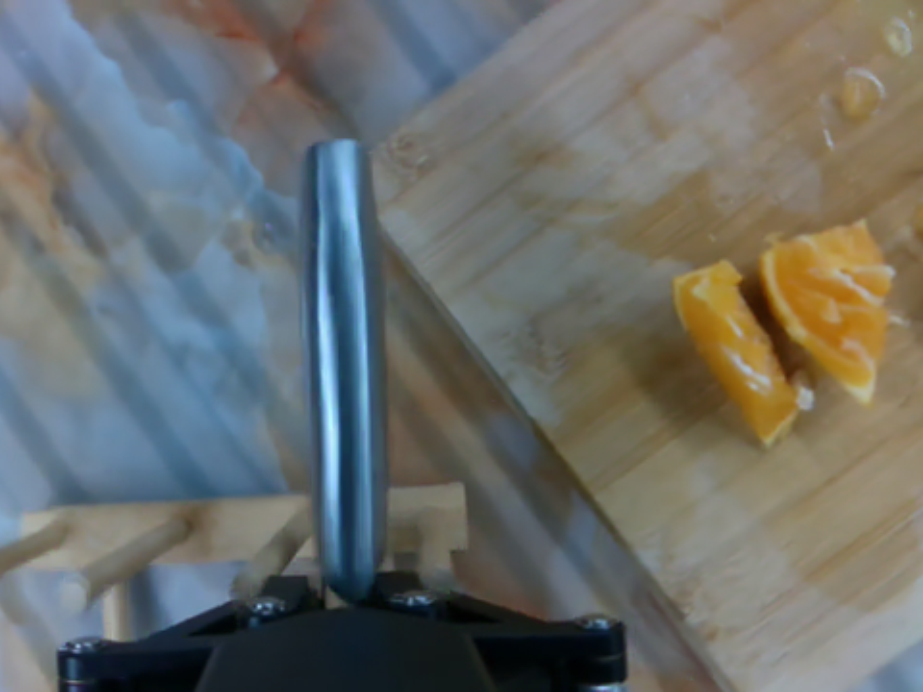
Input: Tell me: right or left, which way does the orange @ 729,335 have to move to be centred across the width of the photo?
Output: Left
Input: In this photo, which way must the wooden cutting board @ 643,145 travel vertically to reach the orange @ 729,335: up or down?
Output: Down
